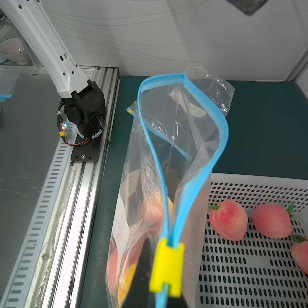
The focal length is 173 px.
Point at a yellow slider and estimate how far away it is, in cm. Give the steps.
Position in the image: (167, 266)
Edge pixels: (153, 264), (182, 270)
Span in the image = √((182 − 153)² + (270 − 264)²) = 30 px
Physical span ≈ 1.2 cm
Distance = focal length × physical span / span in the image = 173 × 1.2 / 30 = 6.9 cm
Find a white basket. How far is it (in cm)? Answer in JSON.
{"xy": [273, 181], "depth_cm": 34.8}
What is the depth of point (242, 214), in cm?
34.3
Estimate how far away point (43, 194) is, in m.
0.42
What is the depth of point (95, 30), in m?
0.58
